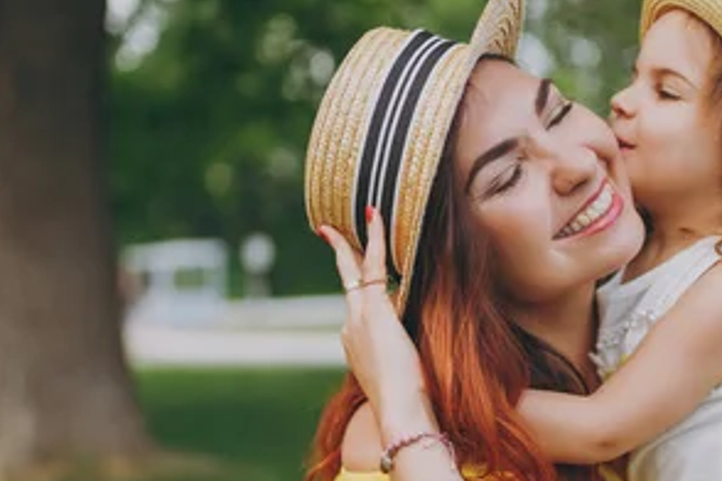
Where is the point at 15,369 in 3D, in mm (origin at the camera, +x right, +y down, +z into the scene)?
(-1925, 724, 9131)

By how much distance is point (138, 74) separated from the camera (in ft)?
56.5

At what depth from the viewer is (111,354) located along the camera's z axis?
9.45m

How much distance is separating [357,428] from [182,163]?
13775 millimetres

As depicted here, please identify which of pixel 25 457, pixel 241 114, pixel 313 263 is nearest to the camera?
pixel 25 457

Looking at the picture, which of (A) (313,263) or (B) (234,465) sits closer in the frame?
(B) (234,465)

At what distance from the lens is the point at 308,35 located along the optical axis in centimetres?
1343

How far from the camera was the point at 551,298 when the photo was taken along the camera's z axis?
214cm

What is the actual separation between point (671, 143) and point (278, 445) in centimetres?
911

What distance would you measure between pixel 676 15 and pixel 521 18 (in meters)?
0.22

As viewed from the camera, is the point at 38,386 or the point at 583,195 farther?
the point at 38,386

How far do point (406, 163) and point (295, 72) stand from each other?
12888mm

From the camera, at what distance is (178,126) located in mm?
15480

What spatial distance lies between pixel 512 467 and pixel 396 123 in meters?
0.45

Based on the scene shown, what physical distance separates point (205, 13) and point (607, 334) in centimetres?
1289

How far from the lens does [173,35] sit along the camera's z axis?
16846 mm

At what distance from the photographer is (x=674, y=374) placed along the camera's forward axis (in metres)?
2.02

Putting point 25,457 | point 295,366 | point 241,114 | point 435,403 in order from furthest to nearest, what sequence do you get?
1. point 295,366
2. point 241,114
3. point 25,457
4. point 435,403

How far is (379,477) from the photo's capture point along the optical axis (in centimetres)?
201

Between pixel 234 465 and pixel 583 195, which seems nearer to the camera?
pixel 583 195

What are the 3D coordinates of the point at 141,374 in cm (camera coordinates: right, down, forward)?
(-267, 163, 1977)

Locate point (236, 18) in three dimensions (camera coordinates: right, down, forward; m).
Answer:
(-0.95, -1.71, 12.62)

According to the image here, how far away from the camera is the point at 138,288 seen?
36.8m
